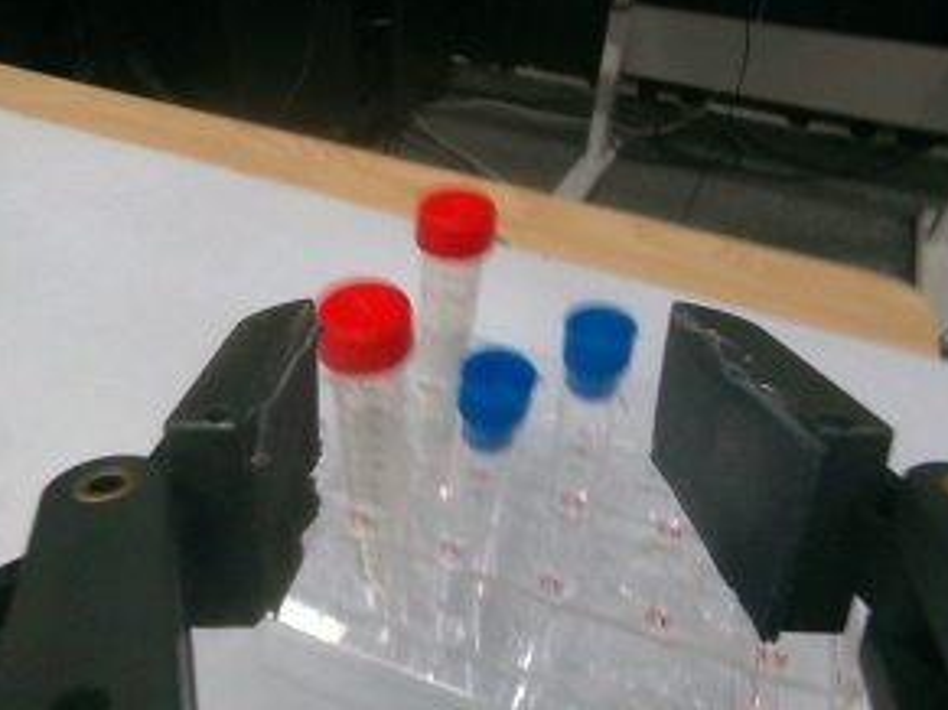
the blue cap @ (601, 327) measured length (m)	0.021
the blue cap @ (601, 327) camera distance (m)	0.160
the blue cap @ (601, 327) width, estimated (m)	0.014
